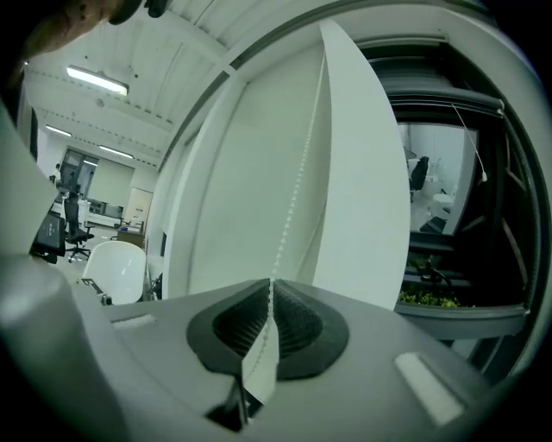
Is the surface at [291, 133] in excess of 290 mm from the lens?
yes
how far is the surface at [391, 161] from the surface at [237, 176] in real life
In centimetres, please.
About 50 cm.
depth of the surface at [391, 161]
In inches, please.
Approximately 4 in.
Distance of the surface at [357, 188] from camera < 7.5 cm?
no
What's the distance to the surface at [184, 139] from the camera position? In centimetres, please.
The depth is 177 cm.
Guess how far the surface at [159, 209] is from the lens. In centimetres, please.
Looks like 165 cm.
